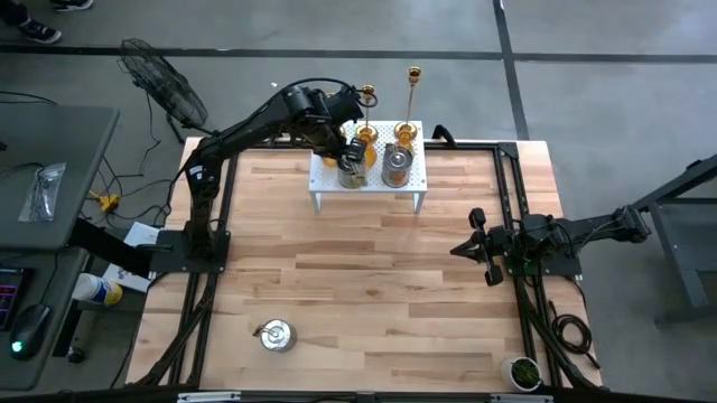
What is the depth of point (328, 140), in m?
0.773
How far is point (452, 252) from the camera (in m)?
0.874
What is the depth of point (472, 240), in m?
0.870
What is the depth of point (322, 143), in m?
0.768
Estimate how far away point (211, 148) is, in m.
0.663
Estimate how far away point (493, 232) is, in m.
0.813
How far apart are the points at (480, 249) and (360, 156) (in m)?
0.362
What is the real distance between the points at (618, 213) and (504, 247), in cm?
32.9
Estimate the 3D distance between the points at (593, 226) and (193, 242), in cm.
98.1
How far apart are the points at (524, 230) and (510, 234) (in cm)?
5.9
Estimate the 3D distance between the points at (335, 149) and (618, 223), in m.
0.705
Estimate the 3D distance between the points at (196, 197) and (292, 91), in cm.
29.5
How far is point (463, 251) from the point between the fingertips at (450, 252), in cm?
3.0
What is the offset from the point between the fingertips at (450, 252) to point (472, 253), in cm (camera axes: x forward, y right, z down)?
-1.9, 4.7, 0.0
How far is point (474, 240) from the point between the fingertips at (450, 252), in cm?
6.4
